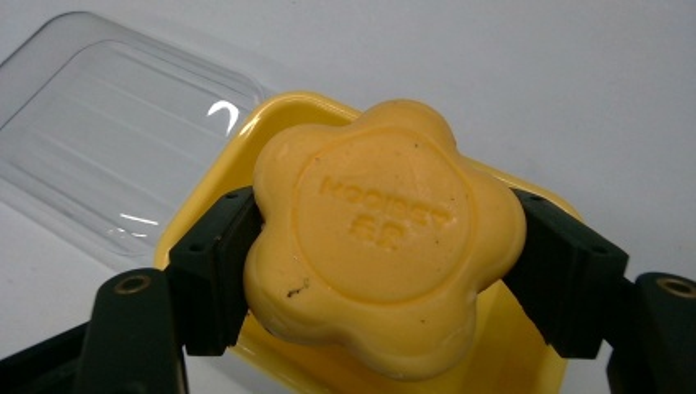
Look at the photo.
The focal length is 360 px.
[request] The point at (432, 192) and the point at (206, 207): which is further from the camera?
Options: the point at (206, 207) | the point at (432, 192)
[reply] the point at (206, 207)
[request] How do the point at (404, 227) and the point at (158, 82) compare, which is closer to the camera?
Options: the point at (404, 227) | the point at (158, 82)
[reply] the point at (404, 227)
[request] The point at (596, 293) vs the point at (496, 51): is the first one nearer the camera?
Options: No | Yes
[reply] Yes
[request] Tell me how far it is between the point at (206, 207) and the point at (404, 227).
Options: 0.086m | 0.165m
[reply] 0.086m
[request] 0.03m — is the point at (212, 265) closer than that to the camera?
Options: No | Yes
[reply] No
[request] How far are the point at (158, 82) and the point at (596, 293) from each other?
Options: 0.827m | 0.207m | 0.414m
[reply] 0.207m
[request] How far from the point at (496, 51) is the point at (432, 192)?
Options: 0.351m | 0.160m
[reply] 0.160m
